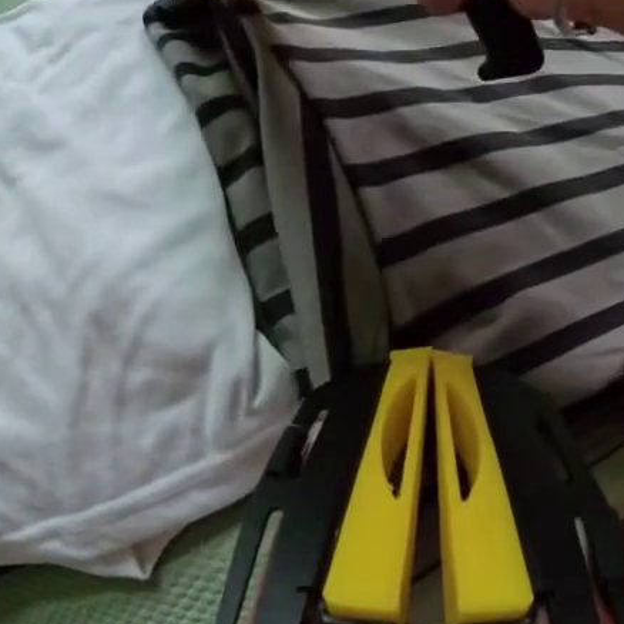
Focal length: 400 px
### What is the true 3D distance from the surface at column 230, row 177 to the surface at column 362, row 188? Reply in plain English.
Close to 3 in.

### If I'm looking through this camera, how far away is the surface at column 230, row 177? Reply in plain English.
I'd estimate 9 in.

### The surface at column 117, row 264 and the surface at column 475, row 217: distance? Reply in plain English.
About 7 in.

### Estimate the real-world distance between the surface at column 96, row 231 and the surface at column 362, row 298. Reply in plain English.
The distance is about 6 in.

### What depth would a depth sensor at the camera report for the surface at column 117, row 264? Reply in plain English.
Roughly 8 in from the viewpoint.

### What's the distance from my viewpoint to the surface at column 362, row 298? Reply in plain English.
Somewhere near 8 in.

